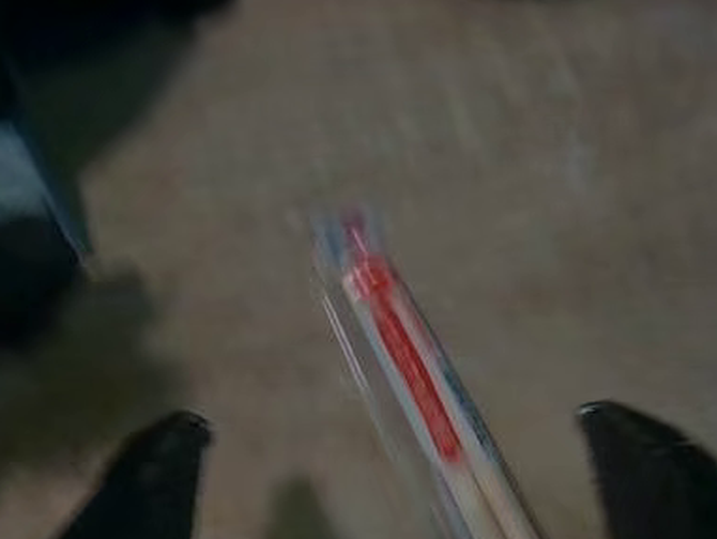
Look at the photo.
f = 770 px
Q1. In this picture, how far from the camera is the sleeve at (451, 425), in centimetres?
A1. 13.8 centimetres.

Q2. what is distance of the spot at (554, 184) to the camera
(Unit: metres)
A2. 0.172 metres.

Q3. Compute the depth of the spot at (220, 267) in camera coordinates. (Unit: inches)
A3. 6.7 inches.

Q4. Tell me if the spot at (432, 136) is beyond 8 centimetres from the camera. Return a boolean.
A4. True

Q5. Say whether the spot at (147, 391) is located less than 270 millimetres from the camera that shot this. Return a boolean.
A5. True

